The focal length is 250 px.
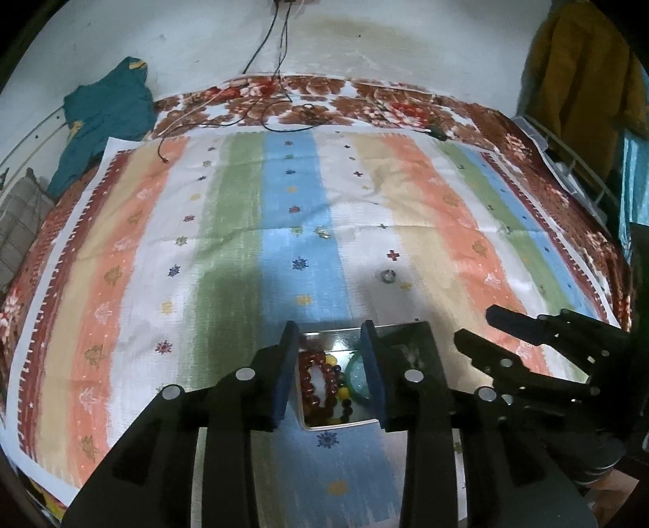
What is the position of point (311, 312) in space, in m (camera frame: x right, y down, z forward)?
(-0.022, 0.057, 0.312)

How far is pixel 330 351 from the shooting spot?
10.99 inches

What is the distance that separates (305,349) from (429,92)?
112.8 centimetres

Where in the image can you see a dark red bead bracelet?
(314, 382)

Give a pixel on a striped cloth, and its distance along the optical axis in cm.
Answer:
(283,227), 39.1 cm

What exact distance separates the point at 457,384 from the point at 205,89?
1.107 meters

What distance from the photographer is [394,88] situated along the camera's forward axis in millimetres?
790

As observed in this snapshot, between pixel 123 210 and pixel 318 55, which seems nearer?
pixel 123 210

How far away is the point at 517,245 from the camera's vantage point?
0.441 m

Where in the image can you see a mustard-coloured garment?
[584,81]

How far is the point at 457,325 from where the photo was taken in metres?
0.315

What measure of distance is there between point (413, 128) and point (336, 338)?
0.756 metres

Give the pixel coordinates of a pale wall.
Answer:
(194,36)

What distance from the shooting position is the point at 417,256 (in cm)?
38.0

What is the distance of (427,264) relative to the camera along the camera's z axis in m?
0.374

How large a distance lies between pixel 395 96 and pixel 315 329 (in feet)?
2.984

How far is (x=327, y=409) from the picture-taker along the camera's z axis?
9.46 inches

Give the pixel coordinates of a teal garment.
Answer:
(106, 118)

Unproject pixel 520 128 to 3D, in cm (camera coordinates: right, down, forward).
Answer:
(94.2, -68.4, 81.1)

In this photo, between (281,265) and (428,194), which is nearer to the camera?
(281,265)

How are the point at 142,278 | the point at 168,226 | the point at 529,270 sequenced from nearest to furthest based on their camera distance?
the point at 142,278 → the point at 168,226 → the point at 529,270

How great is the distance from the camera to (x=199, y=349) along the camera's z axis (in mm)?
256

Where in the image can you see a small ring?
(389, 276)
